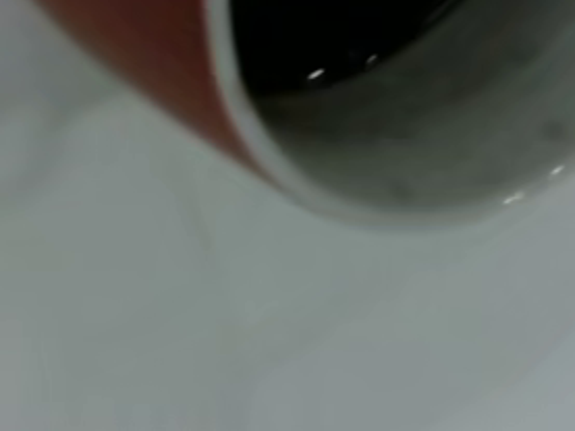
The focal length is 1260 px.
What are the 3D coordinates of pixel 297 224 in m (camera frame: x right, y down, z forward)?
(0.002, 0.002, 0.298)

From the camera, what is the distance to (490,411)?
1.255ft

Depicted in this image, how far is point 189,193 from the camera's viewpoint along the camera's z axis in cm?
27.4

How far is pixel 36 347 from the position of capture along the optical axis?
0.278m

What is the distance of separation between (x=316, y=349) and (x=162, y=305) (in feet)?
0.176

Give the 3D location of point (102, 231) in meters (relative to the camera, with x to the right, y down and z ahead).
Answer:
(-0.040, 0.003, 0.269)

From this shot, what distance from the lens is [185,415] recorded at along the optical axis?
316 millimetres

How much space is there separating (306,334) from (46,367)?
0.231 feet

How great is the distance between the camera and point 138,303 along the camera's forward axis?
0.937 feet

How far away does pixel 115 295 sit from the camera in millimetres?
281

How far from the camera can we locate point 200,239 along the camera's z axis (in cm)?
28.4

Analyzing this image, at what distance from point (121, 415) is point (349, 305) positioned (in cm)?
6.4

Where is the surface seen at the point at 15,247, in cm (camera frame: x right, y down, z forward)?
(-5.7, 0.7, 25.9)

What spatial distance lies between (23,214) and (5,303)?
0.023 meters

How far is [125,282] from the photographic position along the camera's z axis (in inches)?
11.03

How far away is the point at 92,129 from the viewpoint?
0.252 metres

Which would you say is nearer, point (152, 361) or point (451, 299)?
point (152, 361)
